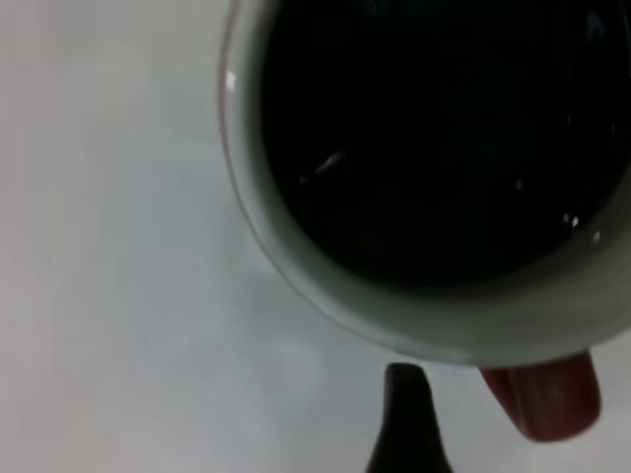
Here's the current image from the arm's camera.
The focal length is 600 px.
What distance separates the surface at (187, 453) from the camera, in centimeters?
Looks like 22.3 centimeters.
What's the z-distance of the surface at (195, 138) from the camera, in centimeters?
Maybe 18.9 centimeters.
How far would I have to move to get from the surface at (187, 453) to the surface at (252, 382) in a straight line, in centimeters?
Around 3.8 centimeters, point to point.
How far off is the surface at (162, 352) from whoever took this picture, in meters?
0.211 meters.
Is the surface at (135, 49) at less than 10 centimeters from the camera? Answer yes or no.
No.
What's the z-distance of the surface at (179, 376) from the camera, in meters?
0.214 meters or so.
